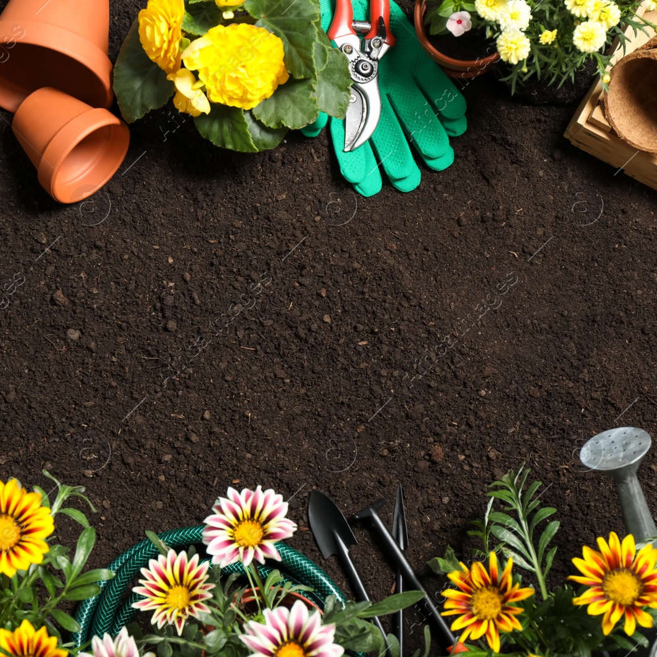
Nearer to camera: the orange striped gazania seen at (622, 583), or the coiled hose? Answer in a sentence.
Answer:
The closer one is the orange striped gazania.
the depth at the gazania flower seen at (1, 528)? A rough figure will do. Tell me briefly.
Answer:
Roughly 0.63 metres.
